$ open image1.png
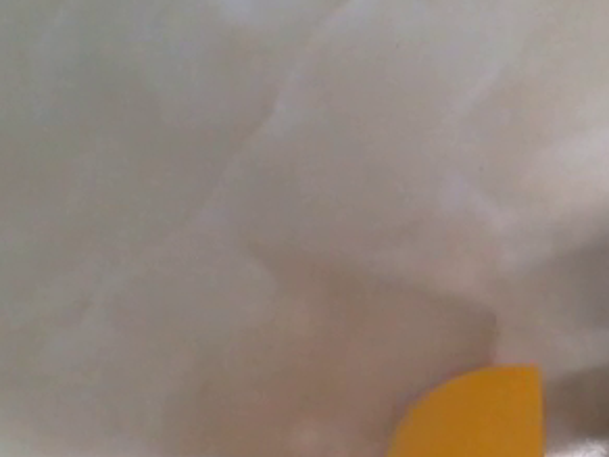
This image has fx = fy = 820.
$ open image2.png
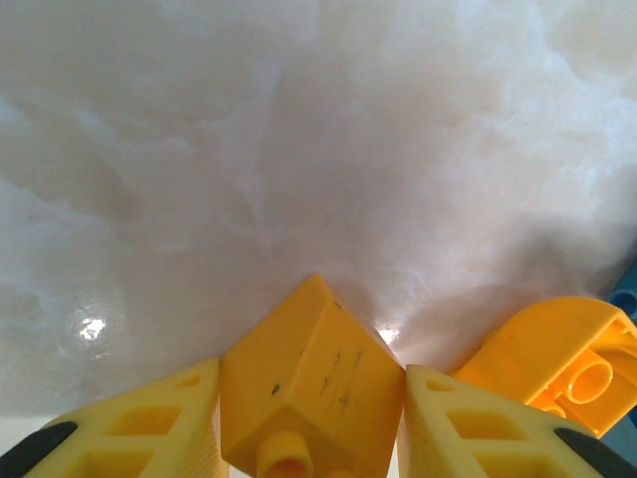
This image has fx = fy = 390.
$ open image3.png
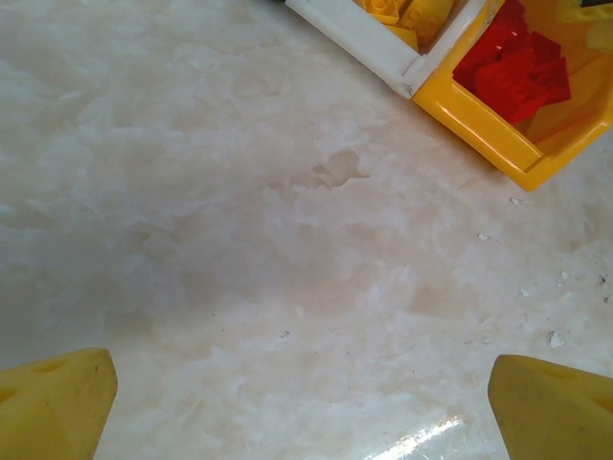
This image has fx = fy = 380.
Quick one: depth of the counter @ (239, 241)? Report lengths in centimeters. ~25.1 cm
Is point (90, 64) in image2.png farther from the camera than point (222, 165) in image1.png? no
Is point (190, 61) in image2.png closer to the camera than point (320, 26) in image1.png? yes
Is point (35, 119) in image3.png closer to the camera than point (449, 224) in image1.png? no
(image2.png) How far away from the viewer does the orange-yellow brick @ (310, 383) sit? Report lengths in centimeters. ~7.4 cm
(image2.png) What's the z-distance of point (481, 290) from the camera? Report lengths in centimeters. ~10.4 cm
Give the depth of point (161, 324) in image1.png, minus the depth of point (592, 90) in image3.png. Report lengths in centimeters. -19.4 cm
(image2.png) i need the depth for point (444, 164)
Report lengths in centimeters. ~8.9 cm
